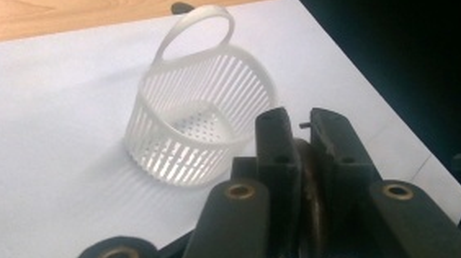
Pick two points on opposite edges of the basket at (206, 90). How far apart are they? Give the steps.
Real size: about 15.2 cm
Edge pixels: (149, 174), (236, 47)
Size in the image = sqrt((236 - 149)^2 + (174 - 47)^2) = 154 px
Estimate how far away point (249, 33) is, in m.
0.537
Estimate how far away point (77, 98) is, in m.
0.342
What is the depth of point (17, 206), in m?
0.272
